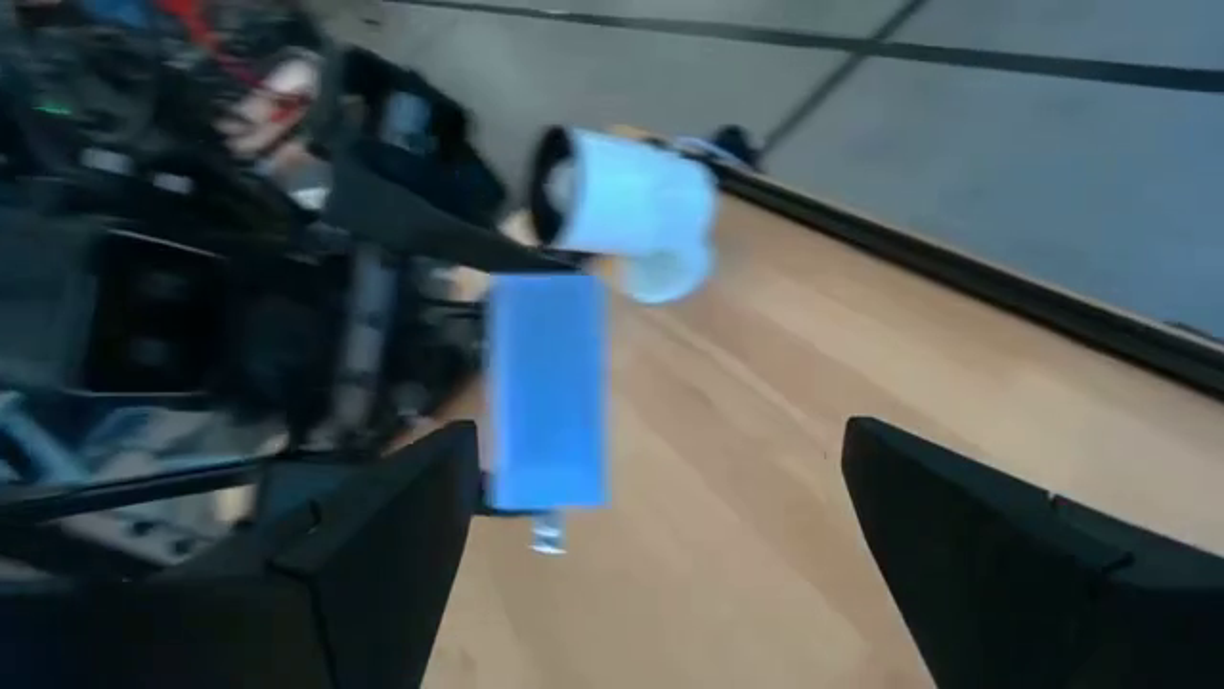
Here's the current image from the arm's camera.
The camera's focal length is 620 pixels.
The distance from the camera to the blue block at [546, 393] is 5.9 inches.
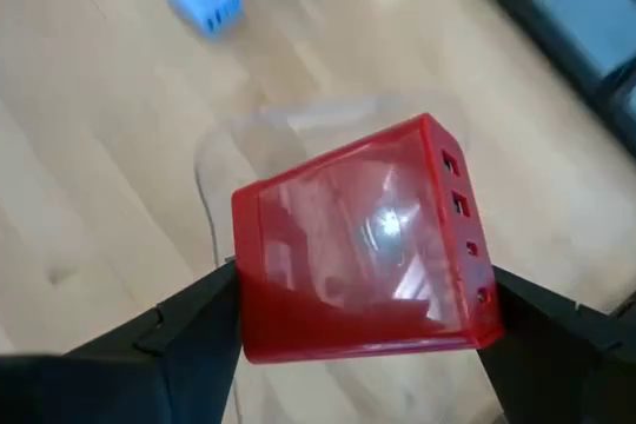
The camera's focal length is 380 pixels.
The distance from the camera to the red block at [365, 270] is 3.1 inches.
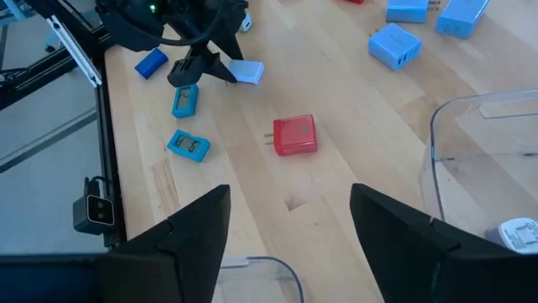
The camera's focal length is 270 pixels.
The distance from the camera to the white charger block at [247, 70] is 17.8 inches.
